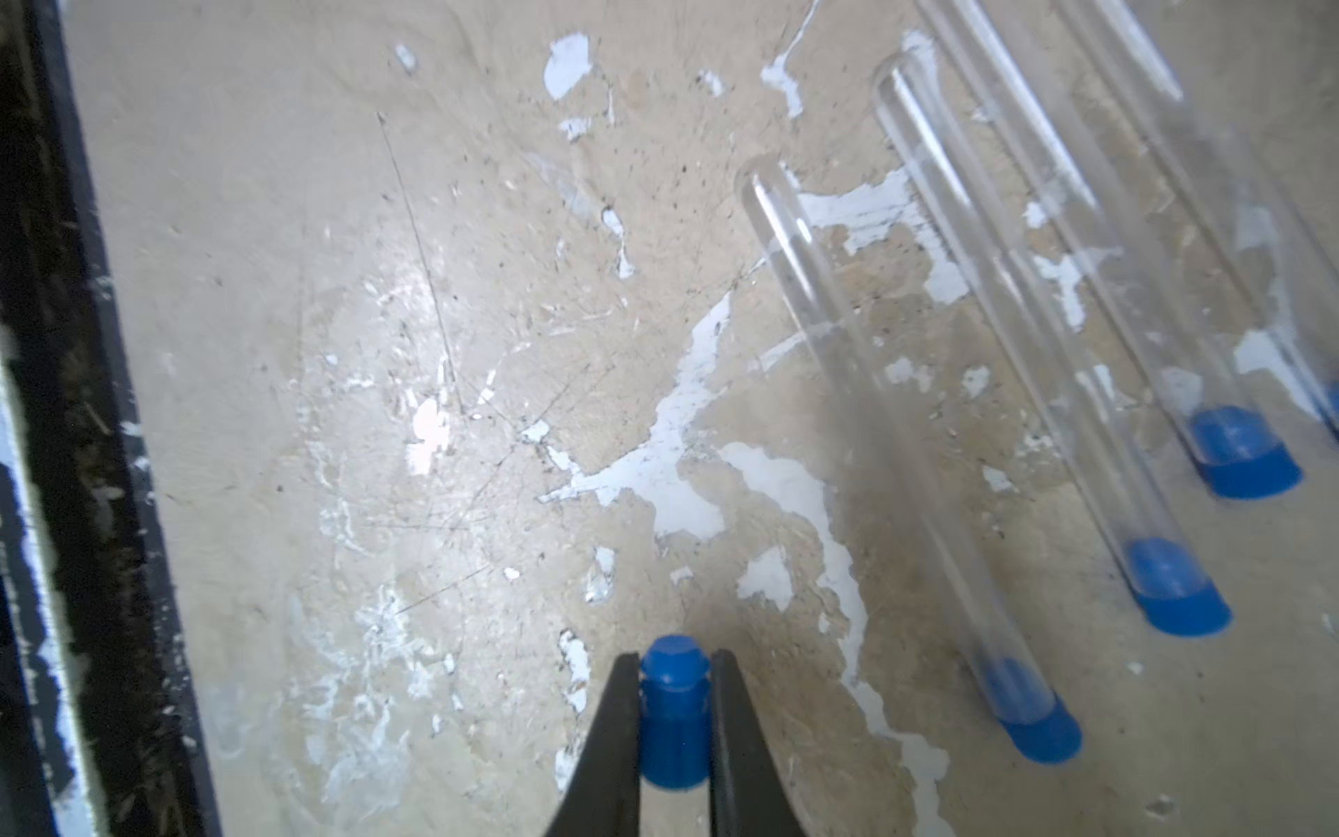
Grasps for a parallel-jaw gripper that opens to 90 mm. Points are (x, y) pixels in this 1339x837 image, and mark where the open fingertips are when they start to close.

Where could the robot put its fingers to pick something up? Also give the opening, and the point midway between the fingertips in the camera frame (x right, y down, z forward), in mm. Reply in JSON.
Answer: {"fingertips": [[946, 718], [1080, 670]], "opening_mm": 40, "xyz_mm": [95, 71, 128]}

